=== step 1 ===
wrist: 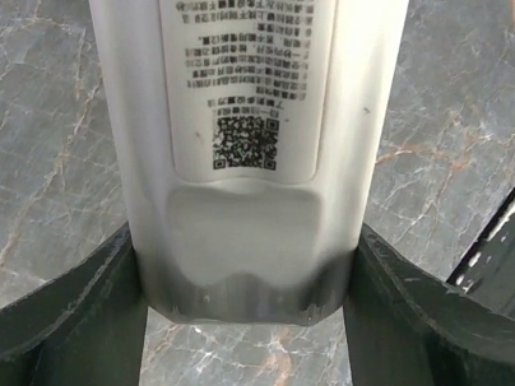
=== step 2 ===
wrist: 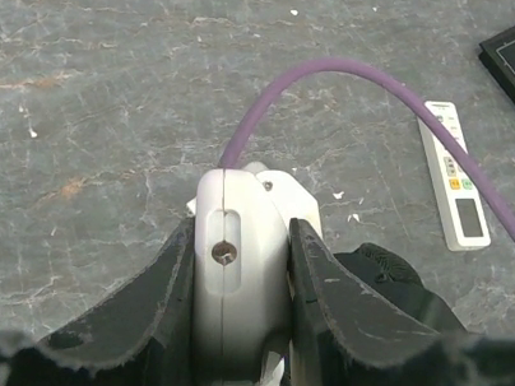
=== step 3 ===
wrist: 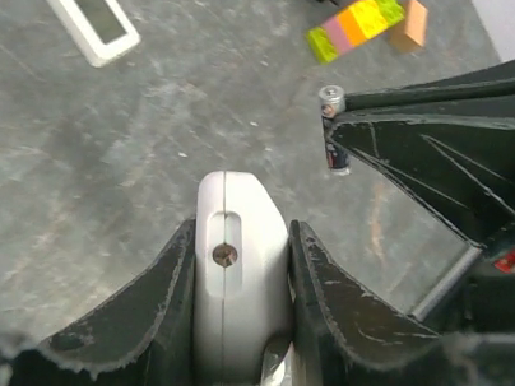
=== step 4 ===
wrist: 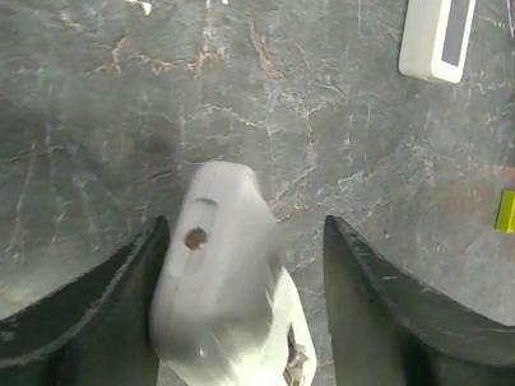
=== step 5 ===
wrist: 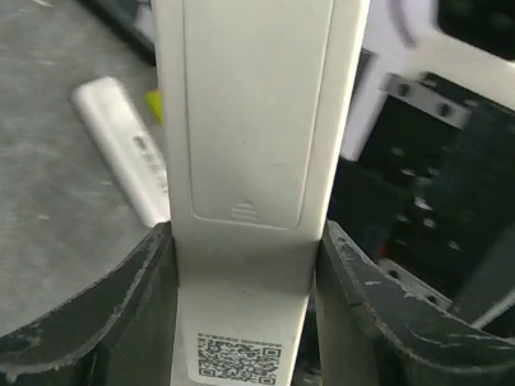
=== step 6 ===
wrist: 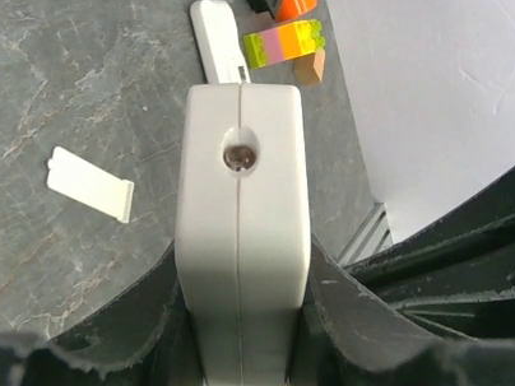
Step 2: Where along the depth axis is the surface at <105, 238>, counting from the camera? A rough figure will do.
43cm.

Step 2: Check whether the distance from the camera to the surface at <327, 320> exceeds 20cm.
No.

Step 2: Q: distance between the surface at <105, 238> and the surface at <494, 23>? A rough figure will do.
51cm.

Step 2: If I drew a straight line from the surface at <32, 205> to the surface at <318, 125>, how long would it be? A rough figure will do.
26cm.

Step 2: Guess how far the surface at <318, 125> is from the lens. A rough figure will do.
52cm.

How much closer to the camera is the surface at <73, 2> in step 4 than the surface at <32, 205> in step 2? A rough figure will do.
28cm.

